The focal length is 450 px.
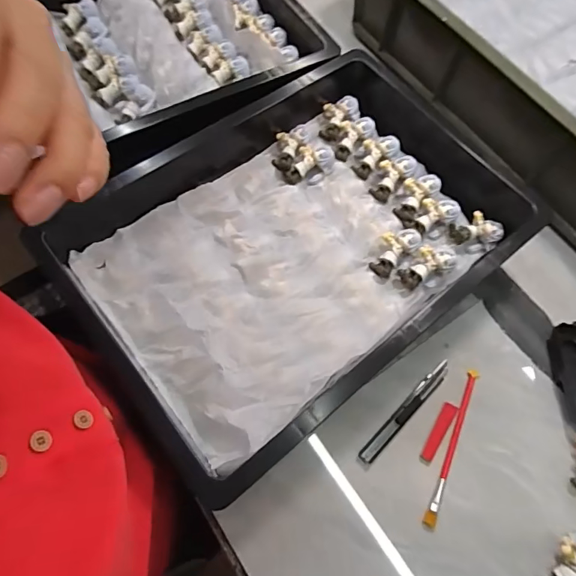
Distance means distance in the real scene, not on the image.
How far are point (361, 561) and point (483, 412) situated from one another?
19.4 centimetres

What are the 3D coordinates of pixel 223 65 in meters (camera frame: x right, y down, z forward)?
(-0.088, -0.304, 0.612)

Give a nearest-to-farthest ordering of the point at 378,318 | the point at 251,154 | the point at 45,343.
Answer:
the point at 45,343 < the point at 378,318 < the point at 251,154

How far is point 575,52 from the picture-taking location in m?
0.676

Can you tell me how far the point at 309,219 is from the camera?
0.517 metres

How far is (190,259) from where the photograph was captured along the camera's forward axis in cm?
48.1

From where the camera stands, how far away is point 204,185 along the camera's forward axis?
1.699 feet

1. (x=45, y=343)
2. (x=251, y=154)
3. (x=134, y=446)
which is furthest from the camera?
(x=251, y=154)

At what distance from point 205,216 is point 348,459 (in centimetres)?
30.1

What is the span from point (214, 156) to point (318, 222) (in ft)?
0.505

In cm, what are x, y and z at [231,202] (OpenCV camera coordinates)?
(-6.5, -10.0, 52.2)

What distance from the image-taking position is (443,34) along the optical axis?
1.910 feet

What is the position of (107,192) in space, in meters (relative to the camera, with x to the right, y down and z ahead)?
(-0.185, -0.097, 0.458)

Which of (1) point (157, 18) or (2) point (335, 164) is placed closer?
(2) point (335, 164)

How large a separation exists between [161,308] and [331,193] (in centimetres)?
24.3

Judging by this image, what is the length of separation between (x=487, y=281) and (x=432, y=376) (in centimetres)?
13.9

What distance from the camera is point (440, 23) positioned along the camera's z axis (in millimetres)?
572

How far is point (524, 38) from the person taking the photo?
684 mm

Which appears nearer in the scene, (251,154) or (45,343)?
(45,343)

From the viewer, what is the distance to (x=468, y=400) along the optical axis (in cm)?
47.3

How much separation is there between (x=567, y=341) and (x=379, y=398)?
0.745 ft

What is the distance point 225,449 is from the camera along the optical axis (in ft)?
1.293

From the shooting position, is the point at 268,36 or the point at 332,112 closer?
the point at 332,112
